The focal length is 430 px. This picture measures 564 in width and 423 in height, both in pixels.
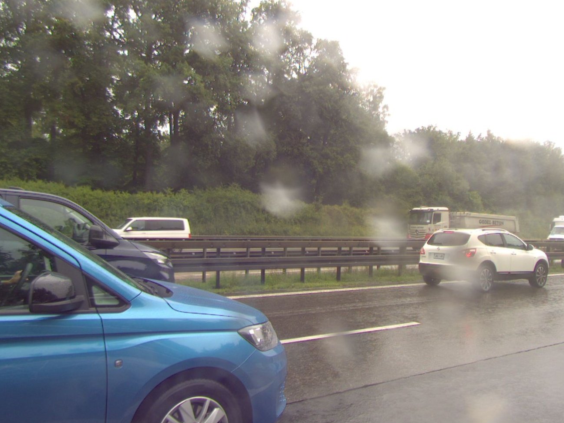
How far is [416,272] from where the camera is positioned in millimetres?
11661

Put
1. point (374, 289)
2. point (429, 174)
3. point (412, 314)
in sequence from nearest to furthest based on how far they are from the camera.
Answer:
point (412, 314)
point (374, 289)
point (429, 174)

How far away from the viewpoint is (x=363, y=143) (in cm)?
6045

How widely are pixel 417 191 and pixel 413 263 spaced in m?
62.5

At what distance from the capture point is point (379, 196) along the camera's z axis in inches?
2711

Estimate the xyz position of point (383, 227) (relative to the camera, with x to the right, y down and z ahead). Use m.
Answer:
(12.78, 1.91, 54.07)

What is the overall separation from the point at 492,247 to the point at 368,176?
169 ft

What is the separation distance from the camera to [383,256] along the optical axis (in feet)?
45.2

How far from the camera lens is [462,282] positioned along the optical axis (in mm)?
10753

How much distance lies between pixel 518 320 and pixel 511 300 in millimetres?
519

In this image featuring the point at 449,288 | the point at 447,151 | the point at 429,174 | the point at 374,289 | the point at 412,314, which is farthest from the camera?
the point at 447,151

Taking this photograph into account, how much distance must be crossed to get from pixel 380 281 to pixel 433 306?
1789 mm

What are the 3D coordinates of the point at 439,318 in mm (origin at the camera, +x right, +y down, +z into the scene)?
(3982, 2585, 10848)

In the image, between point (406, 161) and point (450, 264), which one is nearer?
point (450, 264)

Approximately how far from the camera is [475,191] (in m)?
77.7

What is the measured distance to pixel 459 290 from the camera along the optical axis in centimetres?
1074

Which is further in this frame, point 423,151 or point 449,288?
point 423,151

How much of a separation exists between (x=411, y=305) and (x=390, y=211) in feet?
154

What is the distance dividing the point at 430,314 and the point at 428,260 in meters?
1.33

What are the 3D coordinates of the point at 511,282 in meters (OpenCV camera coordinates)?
(6.38, 1.88, 12.03)

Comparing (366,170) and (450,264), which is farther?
(366,170)

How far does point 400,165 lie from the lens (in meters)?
73.7

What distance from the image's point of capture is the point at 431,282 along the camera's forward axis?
11159 millimetres
